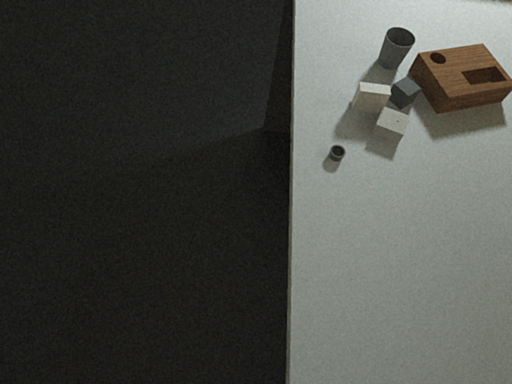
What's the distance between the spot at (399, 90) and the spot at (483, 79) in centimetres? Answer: 23.8
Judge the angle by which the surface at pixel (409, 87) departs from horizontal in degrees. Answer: 0
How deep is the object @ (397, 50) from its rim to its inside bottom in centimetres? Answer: 7.5
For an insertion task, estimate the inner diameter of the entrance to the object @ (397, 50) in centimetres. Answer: 7.0
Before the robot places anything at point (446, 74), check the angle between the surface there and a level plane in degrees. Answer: 0
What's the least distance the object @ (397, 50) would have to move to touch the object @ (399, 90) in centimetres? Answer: 6.3
